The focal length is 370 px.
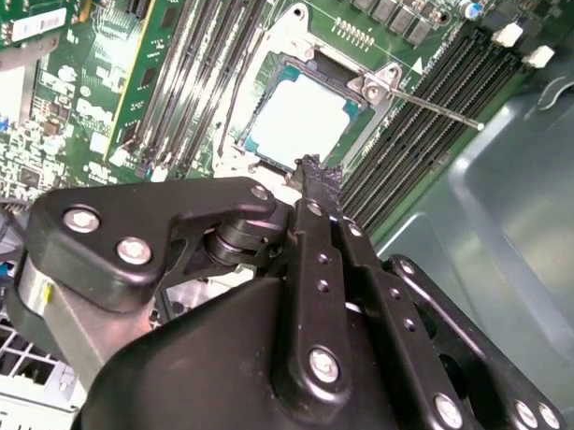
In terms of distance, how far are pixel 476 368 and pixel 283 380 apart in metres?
0.059

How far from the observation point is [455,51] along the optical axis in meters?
0.179

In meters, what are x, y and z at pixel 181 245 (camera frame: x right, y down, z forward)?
(-0.028, 0.008, 0.098)

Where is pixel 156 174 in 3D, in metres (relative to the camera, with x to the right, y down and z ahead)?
(-0.073, -0.023, 0.206)

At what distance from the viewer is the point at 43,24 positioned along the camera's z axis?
13.8 cm

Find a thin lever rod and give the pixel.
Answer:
(437, 107)

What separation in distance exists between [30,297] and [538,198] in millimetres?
186

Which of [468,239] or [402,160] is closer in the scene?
[468,239]

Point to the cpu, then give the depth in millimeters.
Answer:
(308,118), 196 millimeters

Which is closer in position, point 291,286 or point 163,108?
point 291,286

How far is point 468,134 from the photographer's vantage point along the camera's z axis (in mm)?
208

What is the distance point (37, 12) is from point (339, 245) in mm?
136

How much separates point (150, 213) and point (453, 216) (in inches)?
6.78

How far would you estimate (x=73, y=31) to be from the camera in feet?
0.587

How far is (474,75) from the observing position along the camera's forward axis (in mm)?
187

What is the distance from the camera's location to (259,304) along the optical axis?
0.254 ft

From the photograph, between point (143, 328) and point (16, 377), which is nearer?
point (143, 328)

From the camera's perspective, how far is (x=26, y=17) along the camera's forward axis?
126mm

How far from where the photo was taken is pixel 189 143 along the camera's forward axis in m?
0.212
